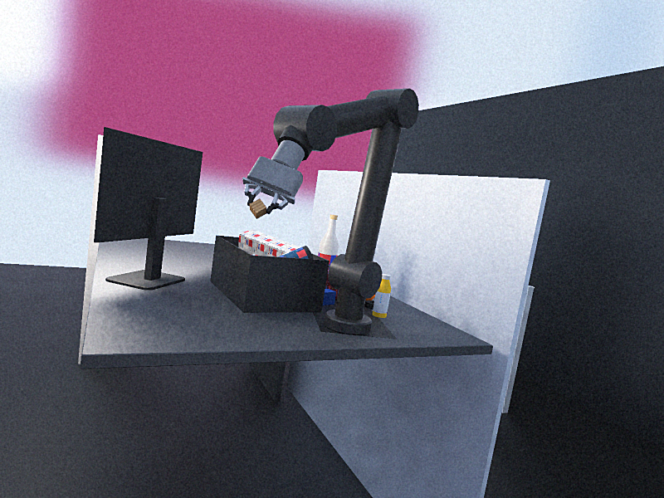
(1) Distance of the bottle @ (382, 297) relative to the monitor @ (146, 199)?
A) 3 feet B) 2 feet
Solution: A)
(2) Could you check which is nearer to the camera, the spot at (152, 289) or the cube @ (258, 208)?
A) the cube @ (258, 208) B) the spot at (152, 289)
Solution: A)
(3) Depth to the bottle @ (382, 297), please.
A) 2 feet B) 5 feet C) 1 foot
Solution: B)
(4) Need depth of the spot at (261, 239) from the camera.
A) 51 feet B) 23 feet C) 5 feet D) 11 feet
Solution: C)
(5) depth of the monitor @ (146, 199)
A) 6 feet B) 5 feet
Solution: B)
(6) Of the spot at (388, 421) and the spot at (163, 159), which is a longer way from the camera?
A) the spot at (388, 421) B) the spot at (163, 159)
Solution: A)
